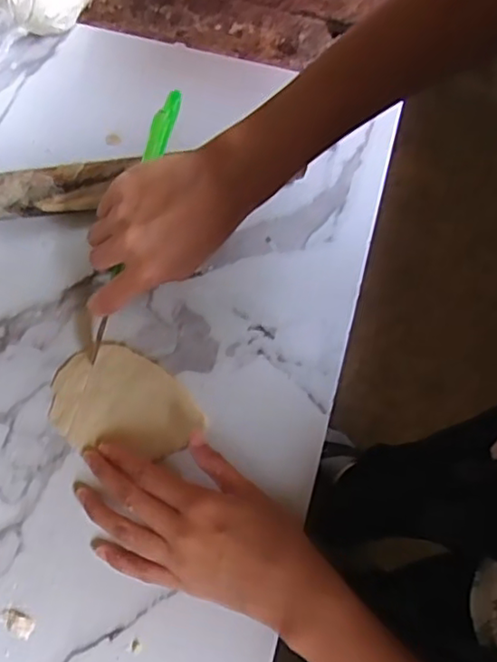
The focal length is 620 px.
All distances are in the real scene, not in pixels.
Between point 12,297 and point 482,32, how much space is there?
1.153 ft

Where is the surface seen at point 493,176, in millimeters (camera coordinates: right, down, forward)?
(543, -352, 1453)

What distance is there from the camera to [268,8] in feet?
1.813

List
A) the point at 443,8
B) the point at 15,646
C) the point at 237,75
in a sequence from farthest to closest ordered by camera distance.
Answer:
the point at 237,75, the point at 15,646, the point at 443,8

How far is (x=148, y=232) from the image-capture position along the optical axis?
0.360 metres

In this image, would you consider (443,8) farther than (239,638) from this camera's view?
No

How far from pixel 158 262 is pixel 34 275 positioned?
14.2cm

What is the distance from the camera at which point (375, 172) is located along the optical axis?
497mm

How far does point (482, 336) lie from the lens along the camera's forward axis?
4.583 feet

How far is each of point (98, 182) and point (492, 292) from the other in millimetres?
1177

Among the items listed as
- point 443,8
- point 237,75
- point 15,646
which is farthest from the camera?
point 237,75

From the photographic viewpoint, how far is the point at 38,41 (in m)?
0.508

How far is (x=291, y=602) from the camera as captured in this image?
1.154 feet

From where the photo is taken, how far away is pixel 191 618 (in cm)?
39.8

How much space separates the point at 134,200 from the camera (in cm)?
36.3

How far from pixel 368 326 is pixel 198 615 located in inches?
41.26

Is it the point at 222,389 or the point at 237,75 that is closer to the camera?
the point at 222,389

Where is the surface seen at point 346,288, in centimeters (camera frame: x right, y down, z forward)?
(6.9, -3.3, 47.0)

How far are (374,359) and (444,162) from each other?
48.9 centimetres

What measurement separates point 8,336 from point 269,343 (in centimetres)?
19.0

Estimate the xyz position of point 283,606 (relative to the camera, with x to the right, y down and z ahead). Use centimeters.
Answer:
(1.7, 15.3, 35.3)

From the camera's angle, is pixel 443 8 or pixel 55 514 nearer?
pixel 443 8

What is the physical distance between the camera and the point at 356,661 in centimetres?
34.1
